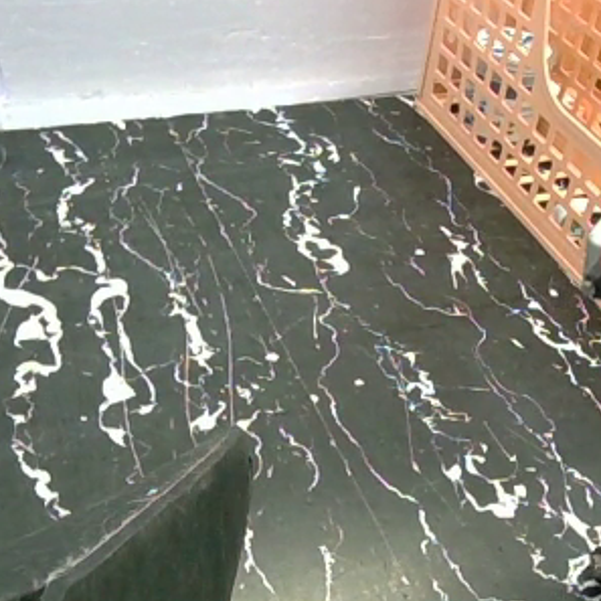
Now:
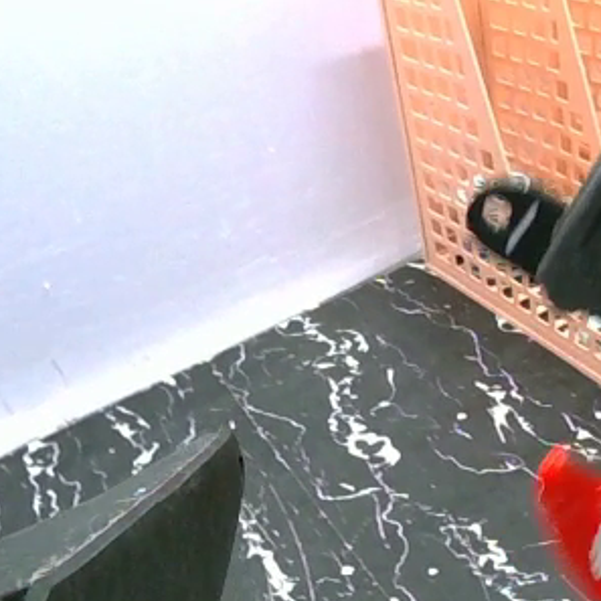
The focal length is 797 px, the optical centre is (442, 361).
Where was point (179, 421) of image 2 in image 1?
[121, 165]
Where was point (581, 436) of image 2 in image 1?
[532, 306]
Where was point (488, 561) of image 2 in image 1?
[416, 389]
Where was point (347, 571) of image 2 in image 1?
[271, 357]
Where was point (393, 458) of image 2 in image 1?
[342, 268]
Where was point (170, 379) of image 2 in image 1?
[121, 123]
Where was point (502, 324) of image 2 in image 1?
[479, 182]
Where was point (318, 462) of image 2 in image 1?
[263, 249]
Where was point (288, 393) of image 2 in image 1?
[245, 176]
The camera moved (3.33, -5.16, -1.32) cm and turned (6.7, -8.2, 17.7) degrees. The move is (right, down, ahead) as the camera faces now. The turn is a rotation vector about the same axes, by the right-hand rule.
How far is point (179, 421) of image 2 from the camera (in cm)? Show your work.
In image 1: (121, 165)
Lens distortion: small
With the camera's turn undone = (121, 165) rotated by (-6.7, 8.2, -17.7) degrees = (222, 350)
Disparity in y = 350 - 421 = -71 px
Pixels from centre = 350 - 361 = -11 px
Depth = (focal length * move down - pixels from centre * move ahead) / disparity = (797 * (-5.16) - (-11) * (-1.32)) / (-71) = (-4112.52 - 14.52) / (-71) = -4127.04 / (-71) = 58.1 cm
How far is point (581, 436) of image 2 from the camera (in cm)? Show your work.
In image 1: (532, 306)
Lens distortion: small
With the camera's turn undone = (532, 306) rotated by (-6.7, 8.2, -17.7) degrees = (641, 355)
Disparity in y = 355 - 436 = -81 px
Pixels from centre = 355 - 361 = -6 px
Depth = (focal length * move down - pixels from centre * move ahead) / disparity = (797 * (-5.16) - (-6) * (-1.32)) / (-81) = (-4112.52 - 7.92) / (-81) = -4120.44 / (-81) = 50.9 cm
